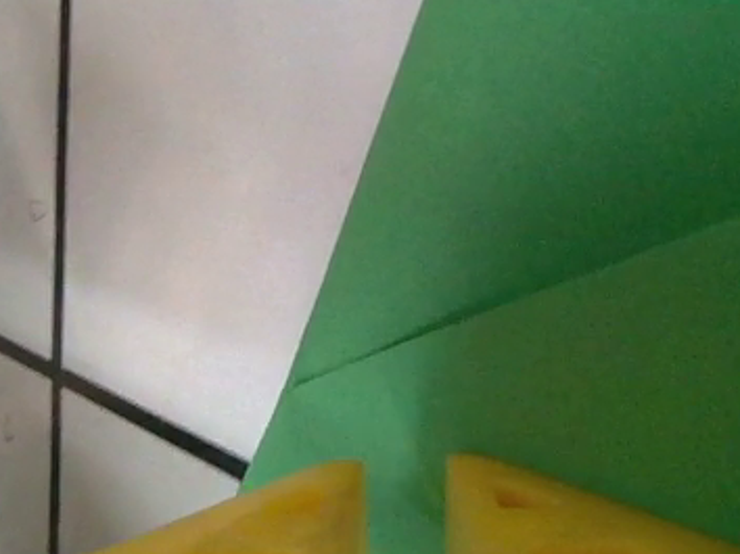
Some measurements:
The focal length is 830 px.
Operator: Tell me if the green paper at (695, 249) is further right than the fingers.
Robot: Yes
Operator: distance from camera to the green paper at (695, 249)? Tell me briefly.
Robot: 7.5 cm from the camera.
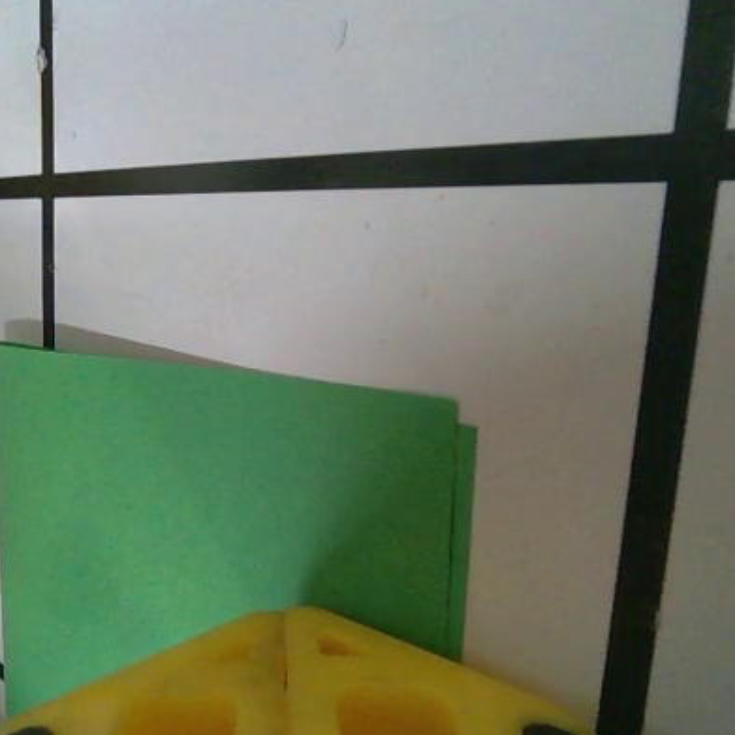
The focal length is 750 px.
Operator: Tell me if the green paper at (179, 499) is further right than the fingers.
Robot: No
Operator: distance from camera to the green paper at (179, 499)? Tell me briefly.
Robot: 10.9 cm from the camera.
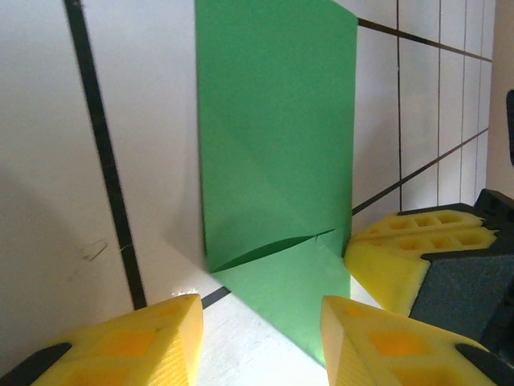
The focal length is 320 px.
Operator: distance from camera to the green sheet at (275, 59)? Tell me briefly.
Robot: 12.0 cm from the camera.
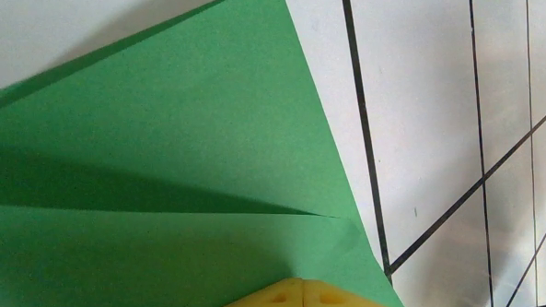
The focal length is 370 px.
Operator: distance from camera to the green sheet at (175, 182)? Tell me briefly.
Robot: 7.1 cm from the camera.
